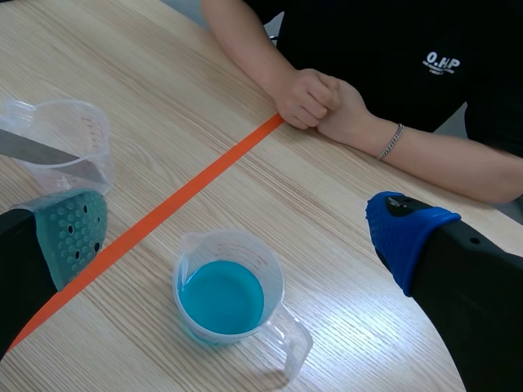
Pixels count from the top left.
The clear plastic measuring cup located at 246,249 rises 8.4 cm from the table.
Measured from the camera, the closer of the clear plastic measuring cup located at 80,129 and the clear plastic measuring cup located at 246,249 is the clear plastic measuring cup located at 246,249.
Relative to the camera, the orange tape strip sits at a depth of 34.5 cm.
